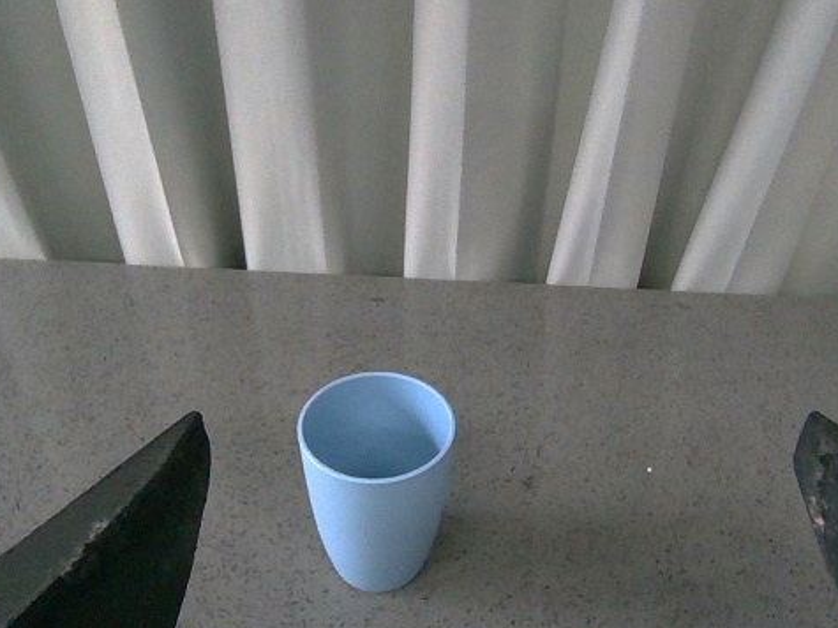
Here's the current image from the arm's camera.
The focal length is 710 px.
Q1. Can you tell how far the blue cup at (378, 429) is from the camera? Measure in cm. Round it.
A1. I'd say 40 cm.

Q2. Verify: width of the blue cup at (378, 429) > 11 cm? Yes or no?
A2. No.

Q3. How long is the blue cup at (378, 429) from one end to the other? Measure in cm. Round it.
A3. I'd guess 12 cm.

